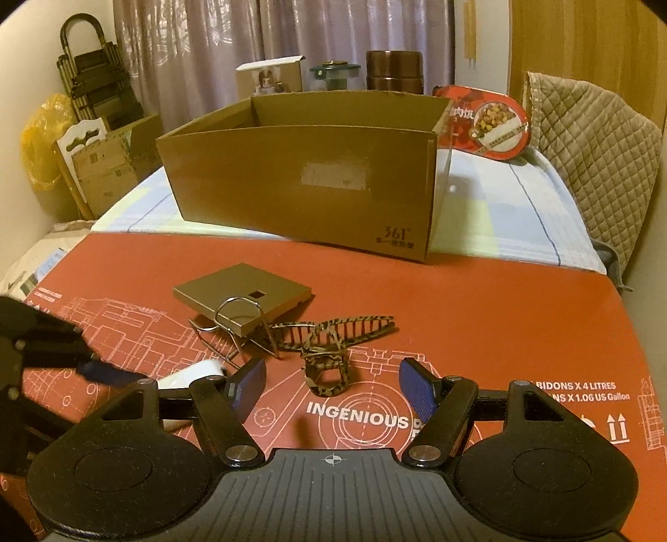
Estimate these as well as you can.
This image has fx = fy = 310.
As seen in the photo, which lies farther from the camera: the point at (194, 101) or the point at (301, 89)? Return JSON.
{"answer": "point at (194, 101)"}
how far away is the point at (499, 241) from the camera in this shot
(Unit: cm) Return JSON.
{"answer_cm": 31.1}
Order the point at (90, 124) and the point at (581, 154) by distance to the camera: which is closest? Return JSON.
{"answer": "point at (581, 154)"}
